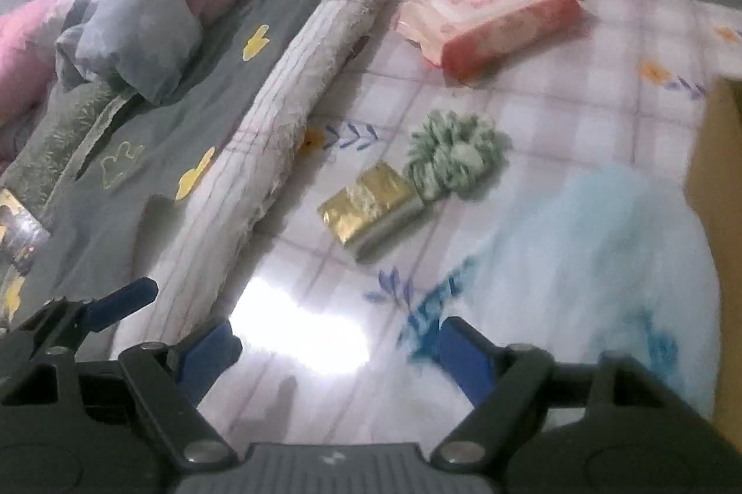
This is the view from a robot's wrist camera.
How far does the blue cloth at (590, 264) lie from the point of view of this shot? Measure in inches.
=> It's about 7.4 inches away.
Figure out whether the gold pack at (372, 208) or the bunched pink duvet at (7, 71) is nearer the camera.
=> The gold pack.
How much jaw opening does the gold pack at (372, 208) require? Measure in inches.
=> About 3.0 inches across.
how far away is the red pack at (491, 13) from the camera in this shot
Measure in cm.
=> Roughly 40.1 centimeters from the viewpoint.
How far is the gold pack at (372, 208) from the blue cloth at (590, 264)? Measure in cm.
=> Just about 20.4 centimeters.
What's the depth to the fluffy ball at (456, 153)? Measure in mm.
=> Roughly 361 millimeters from the viewpoint.
